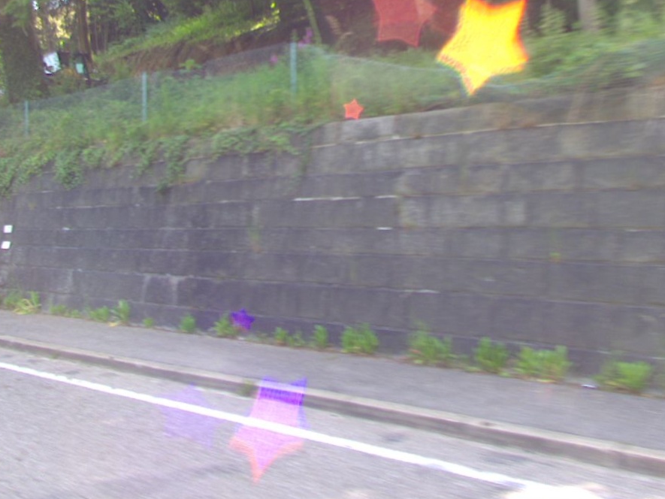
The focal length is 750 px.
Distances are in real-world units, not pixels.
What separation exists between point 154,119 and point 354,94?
13.2 ft

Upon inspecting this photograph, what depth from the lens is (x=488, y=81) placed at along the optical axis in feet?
24.6

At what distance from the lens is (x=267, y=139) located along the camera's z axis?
881 cm

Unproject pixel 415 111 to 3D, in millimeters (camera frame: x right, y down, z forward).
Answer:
(855, -1399, 7790)

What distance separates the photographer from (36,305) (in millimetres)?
11262

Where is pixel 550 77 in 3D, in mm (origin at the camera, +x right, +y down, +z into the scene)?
(2144, -1660, 7440)

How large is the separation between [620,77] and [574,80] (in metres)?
0.41

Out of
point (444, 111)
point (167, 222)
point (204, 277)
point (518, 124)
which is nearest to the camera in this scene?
point (518, 124)

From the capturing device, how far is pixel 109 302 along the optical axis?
10.2m

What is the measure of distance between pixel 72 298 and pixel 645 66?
8090mm

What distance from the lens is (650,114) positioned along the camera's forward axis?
6248 mm

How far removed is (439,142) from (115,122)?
252 inches

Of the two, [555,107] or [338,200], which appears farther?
[338,200]

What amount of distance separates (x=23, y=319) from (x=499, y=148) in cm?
778

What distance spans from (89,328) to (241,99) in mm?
3742

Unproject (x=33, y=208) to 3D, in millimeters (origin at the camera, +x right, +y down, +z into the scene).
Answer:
(-4890, -648, 11965)

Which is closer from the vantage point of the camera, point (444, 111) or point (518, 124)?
point (518, 124)

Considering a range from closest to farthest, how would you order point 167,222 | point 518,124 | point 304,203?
point 518,124 → point 304,203 → point 167,222

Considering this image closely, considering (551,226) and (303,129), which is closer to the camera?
(551,226)

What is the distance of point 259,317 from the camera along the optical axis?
8.48 m

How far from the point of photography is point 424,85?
796 cm

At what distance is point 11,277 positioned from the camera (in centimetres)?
1203

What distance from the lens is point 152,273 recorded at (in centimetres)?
967
